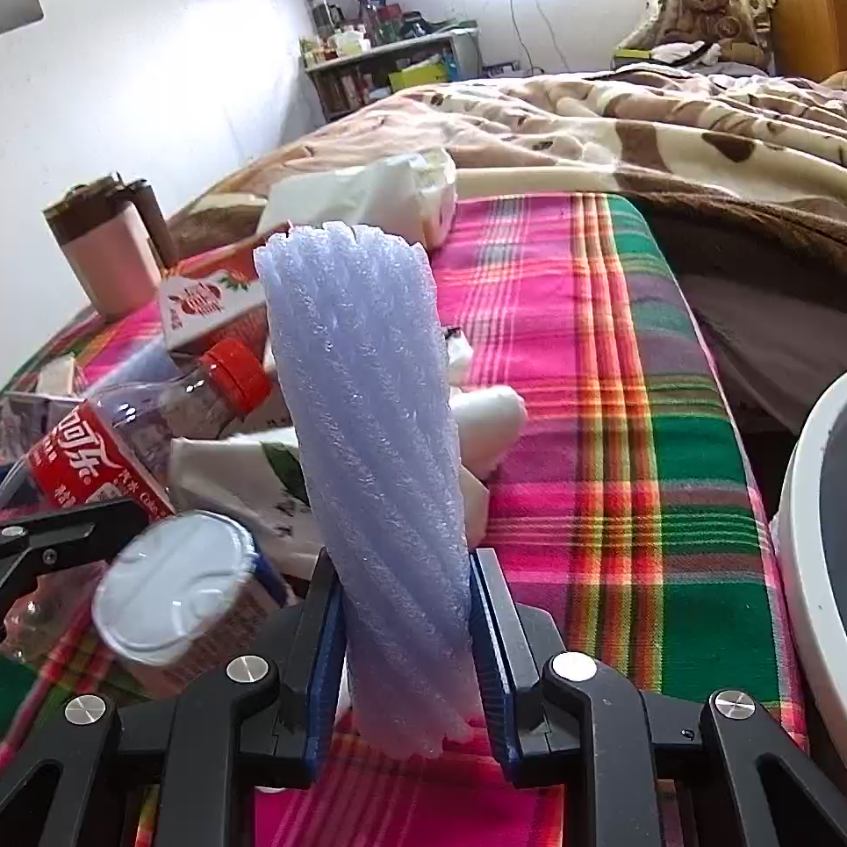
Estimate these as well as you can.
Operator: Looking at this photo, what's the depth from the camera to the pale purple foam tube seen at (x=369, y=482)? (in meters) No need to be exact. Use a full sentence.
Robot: Seen from the camera, the pale purple foam tube seen at (x=369, y=482) lies at a depth of 0.10 meters.
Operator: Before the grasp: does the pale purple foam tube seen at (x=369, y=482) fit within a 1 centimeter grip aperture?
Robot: No
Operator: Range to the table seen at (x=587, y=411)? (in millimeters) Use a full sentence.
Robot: Seen from the camera, the table seen at (x=587, y=411) lies at a depth of 213 millimeters.
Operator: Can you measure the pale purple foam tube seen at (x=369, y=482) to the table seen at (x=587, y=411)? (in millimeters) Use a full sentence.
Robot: The distance of the pale purple foam tube seen at (x=369, y=482) from the table seen at (x=587, y=411) is about 144 millimeters.
